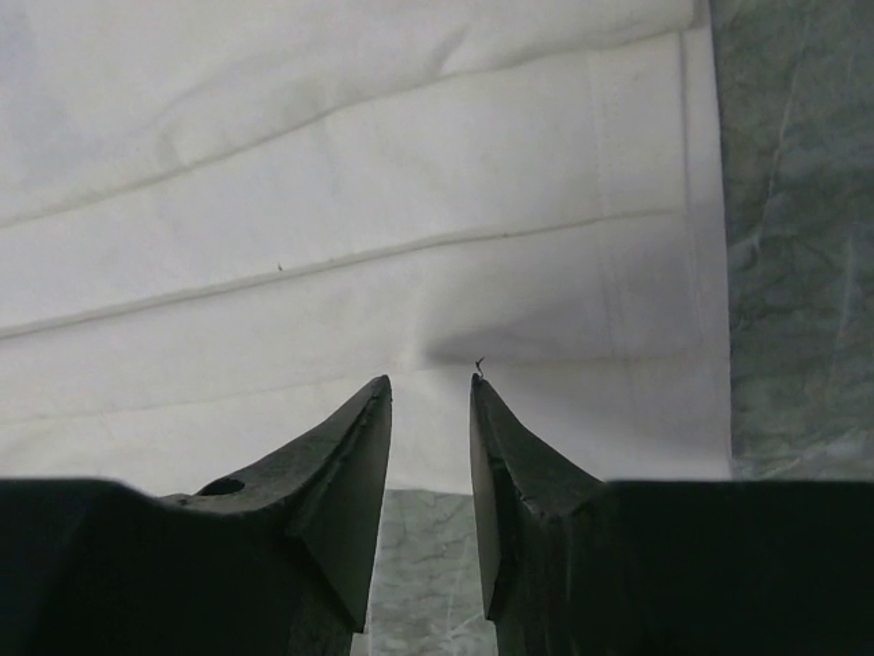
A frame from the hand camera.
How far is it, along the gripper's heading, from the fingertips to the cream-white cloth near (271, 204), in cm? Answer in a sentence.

The forward distance from the fingertips along the gripper's axis to the cream-white cloth near (271, 204) is 5 cm.

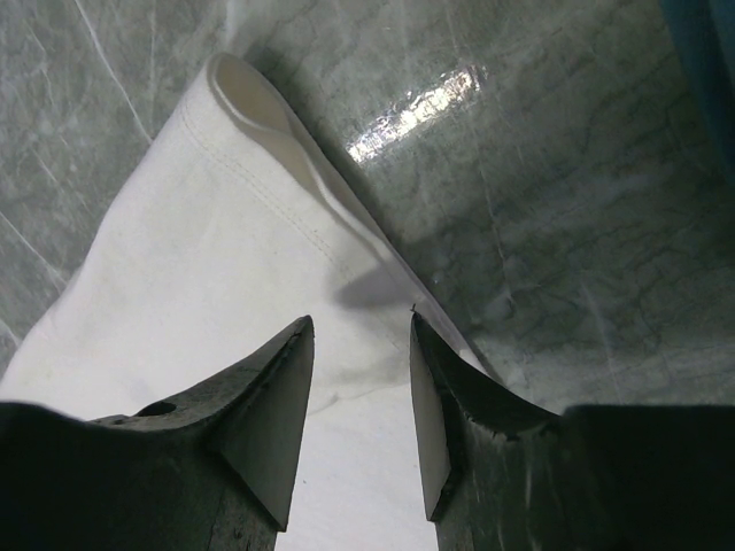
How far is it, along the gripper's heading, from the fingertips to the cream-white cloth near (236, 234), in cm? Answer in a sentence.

The forward distance from the fingertips along the gripper's axis to the cream-white cloth near (236, 234) is 3 cm.

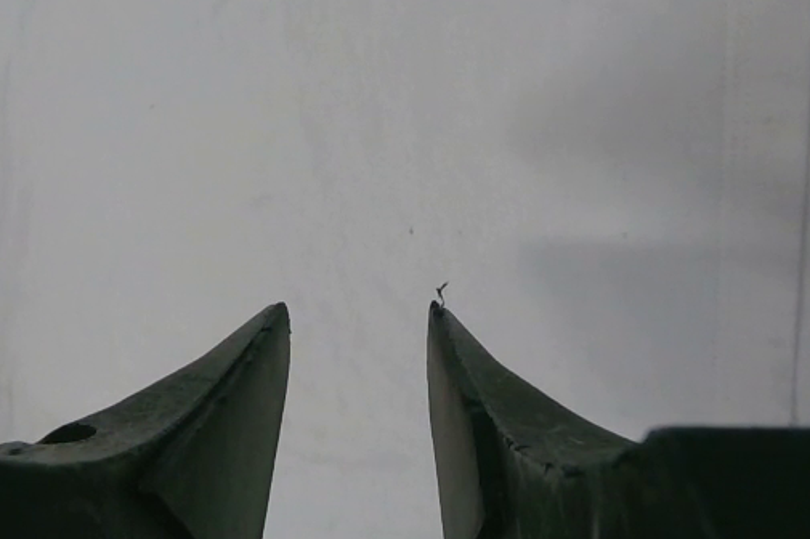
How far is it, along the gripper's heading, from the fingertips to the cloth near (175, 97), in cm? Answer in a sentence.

The forward distance from the fingertips along the gripper's axis to the cloth near (175, 97) is 14 cm.

